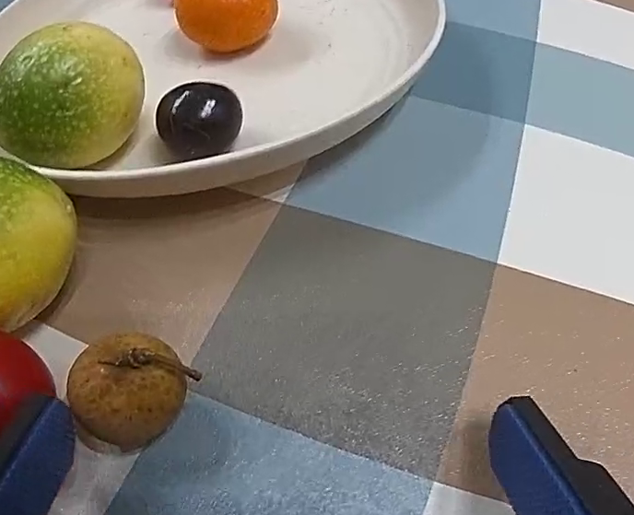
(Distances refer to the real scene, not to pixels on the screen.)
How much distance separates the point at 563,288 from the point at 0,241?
0.479 ft

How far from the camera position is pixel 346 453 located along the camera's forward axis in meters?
0.123

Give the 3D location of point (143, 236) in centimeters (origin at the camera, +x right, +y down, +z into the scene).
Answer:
(-5.2, -0.6, 16.5)

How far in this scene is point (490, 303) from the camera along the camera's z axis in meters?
0.146

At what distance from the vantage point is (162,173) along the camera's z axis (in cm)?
14.1

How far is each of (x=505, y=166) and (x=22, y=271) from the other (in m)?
0.147

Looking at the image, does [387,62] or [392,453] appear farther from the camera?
[387,62]

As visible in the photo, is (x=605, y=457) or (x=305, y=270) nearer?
(x=605, y=457)

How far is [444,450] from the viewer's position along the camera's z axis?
12.2 centimetres

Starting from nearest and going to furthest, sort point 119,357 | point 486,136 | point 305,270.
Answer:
1. point 119,357
2. point 305,270
3. point 486,136

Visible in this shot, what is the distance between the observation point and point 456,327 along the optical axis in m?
0.142

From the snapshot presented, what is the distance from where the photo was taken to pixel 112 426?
0.361 ft

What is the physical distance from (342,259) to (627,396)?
86mm

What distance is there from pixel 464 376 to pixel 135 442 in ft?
0.260

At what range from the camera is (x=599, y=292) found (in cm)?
14.6

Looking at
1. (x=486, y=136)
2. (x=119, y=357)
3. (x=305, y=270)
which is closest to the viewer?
(x=119, y=357)

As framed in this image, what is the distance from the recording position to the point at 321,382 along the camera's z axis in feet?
0.441

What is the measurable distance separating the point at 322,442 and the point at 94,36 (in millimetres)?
132

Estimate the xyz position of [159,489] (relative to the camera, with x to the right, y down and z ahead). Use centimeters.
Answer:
(-3.5, 5.3, 11.8)

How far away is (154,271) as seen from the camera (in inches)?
6.17

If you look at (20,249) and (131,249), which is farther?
(131,249)

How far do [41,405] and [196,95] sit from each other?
103 mm

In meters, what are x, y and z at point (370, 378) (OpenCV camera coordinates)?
(0.013, 0.029, 0.135)
